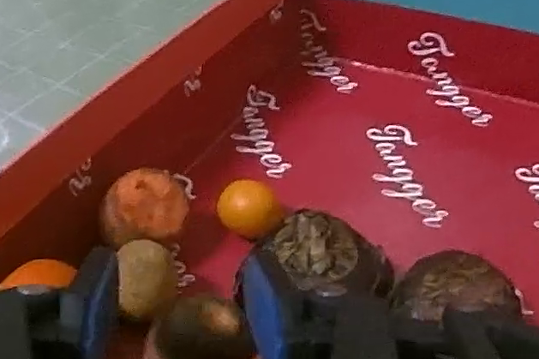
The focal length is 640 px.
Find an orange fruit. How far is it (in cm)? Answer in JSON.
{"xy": [247, 208], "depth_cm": 22.1}
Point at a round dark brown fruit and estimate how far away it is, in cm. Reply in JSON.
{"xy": [452, 278], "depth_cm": 16.9}
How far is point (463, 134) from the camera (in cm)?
25.8
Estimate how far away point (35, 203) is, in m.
0.204
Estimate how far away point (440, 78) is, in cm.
29.1
